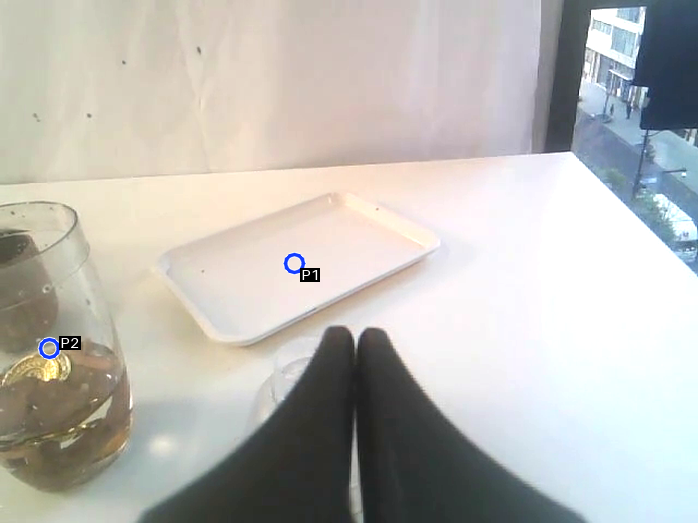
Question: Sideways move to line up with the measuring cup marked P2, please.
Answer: The TCP must translate sideways to align with the measuring cup marked P2, by 14.9 cm left.

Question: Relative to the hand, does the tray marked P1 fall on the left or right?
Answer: To reach the tray marked P1, the hand has to go left.

